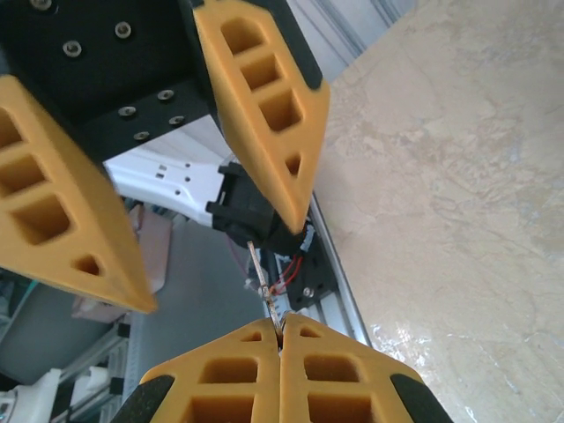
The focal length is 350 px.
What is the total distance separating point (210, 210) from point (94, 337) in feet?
2.223

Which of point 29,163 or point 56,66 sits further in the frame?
point 56,66

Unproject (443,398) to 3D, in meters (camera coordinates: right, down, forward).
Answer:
(0.138, 0.160, 0.290)

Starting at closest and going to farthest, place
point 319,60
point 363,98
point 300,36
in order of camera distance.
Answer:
1. point 300,36
2. point 363,98
3. point 319,60

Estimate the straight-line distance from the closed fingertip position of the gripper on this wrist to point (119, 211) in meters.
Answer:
0.065

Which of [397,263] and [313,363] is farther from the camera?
[397,263]

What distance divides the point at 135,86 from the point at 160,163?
0.280 m

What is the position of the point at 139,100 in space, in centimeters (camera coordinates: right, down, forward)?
(-5.2, -4.0, 12.7)

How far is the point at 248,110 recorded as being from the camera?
92 mm

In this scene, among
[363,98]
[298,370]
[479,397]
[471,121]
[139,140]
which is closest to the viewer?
[298,370]

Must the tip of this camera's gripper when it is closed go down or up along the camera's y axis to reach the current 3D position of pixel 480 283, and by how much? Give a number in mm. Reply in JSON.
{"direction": "down", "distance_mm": 32}

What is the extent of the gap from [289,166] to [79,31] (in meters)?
0.072

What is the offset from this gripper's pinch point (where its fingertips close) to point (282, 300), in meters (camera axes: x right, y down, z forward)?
(0.003, 0.087, 0.370)

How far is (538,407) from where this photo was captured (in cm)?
24.8

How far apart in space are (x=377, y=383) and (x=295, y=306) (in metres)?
0.386

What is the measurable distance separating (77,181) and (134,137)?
0.064 m

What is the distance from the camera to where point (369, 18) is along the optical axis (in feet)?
1.988

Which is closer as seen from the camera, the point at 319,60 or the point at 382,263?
the point at 382,263

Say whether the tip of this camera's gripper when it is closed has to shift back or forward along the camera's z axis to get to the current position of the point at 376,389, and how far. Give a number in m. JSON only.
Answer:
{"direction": "back", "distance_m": 0.034}

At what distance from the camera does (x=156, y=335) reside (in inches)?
25.89

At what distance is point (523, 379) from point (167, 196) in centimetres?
36.0

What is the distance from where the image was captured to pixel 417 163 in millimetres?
412

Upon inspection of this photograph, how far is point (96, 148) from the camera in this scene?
0.135 meters

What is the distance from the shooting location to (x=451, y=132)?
397 mm

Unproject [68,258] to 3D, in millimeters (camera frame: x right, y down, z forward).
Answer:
(-47, 11, 77)

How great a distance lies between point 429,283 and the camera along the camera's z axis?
0.340 metres

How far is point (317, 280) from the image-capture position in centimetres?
43.0
